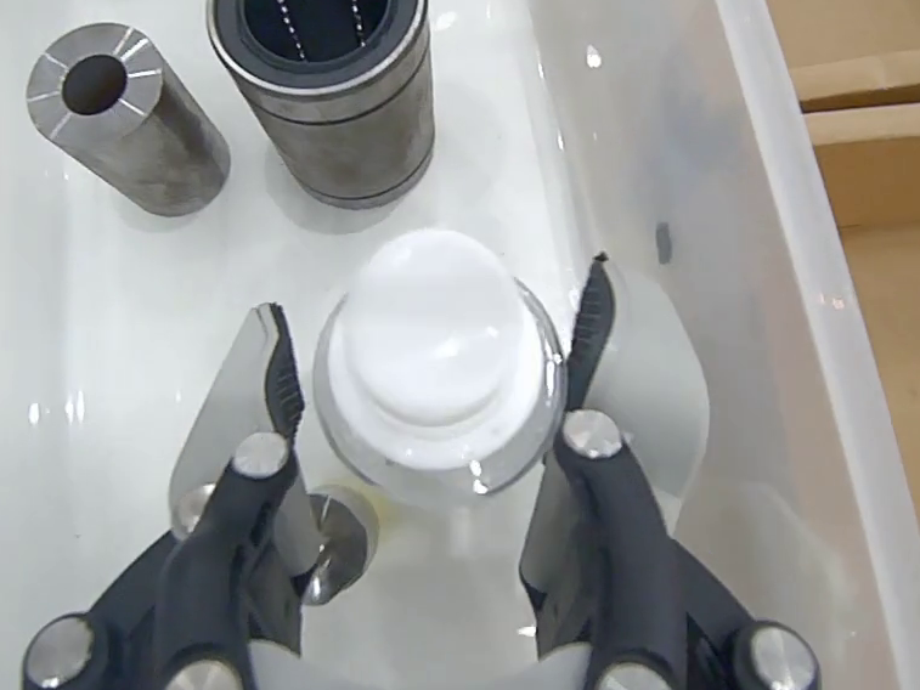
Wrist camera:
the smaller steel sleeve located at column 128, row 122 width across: 3.7 cm
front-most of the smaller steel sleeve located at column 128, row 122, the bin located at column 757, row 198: The bin
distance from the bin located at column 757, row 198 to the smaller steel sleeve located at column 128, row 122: 14.9 cm
